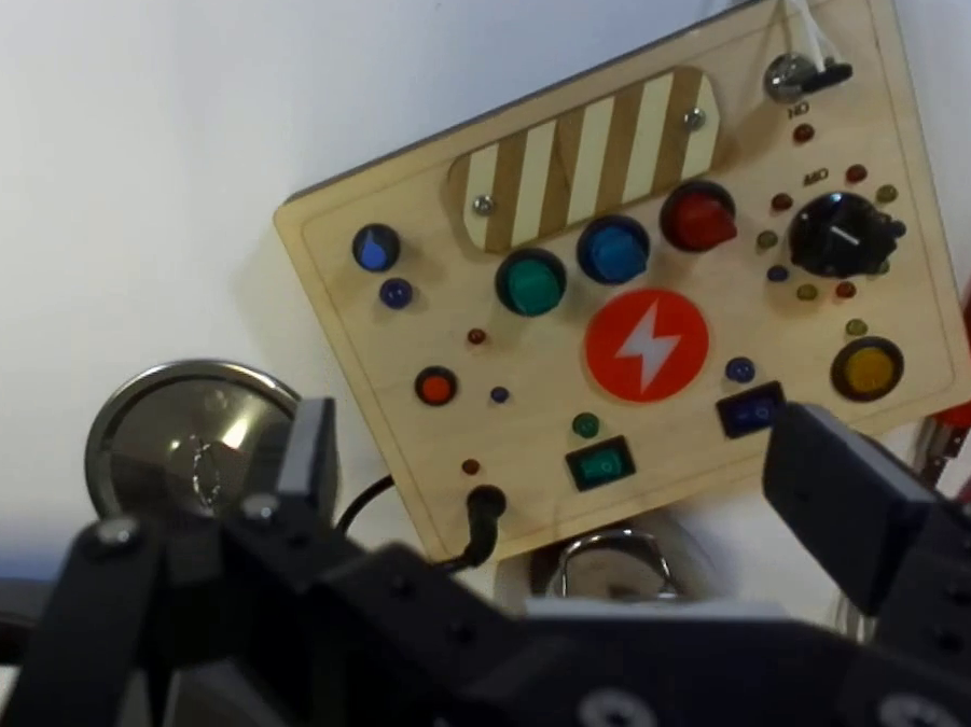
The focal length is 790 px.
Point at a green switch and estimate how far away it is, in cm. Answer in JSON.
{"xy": [599, 465], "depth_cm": 26.3}
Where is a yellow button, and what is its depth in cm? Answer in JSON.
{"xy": [868, 371], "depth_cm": 24.8}
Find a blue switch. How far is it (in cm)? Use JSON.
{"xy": [750, 410], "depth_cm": 25.4}
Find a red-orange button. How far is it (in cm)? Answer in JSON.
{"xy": [437, 388], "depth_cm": 25.9}
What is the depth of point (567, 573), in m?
0.27
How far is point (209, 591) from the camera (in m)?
0.11
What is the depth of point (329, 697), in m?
0.10
